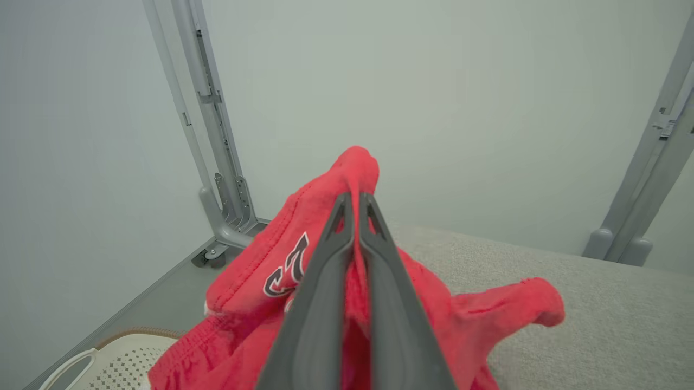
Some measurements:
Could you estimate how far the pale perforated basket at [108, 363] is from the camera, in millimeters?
about 486 millimeters

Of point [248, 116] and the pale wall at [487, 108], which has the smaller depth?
the pale wall at [487, 108]

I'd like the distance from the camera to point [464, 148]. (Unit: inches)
about 22.9 inches

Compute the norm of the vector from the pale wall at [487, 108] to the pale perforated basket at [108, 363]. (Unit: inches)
about 35.8 inches

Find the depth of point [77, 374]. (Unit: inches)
about 18.5 inches

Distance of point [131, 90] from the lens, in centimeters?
about 55.7 centimeters

